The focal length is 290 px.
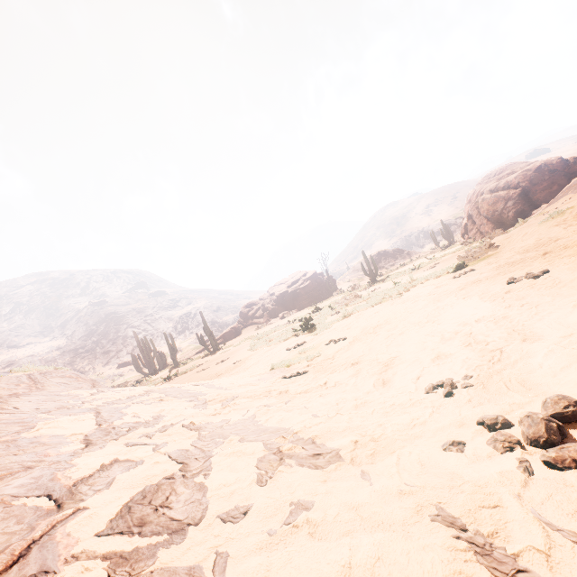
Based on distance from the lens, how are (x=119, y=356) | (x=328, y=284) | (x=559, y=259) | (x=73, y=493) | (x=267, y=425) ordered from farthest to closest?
(x=119, y=356) > (x=328, y=284) > (x=559, y=259) > (x=267, y=425) > (x=73, y=493)

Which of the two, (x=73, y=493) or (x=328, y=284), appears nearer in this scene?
(x=73, y=493)

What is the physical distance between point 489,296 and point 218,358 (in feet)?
50.0

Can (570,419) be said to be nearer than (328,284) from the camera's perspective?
Yes

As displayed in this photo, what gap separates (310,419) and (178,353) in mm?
49363

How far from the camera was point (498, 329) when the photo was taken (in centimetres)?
377

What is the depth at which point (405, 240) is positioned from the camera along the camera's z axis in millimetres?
69250

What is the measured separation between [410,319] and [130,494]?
20.0 ft

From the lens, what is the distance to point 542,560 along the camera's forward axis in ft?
2.75

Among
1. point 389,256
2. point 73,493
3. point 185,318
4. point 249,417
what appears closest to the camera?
point 73,493

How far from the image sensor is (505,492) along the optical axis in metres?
1.16

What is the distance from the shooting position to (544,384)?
2.22m

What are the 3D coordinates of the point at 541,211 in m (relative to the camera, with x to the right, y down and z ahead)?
(13.46, -4.10, 15.36)

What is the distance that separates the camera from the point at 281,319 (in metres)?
32.1

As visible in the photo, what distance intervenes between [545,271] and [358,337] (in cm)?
374

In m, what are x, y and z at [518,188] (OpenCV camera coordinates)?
(14.95, -6.46, 18.72)

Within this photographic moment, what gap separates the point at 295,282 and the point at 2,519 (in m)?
36.7

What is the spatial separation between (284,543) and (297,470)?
53cm

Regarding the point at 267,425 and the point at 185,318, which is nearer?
the point at 267,425

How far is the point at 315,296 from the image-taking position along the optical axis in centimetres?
3591

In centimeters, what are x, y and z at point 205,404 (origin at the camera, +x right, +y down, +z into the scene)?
(-101, 140, 348)

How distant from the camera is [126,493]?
4.37ft

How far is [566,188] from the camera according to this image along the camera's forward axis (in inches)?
563
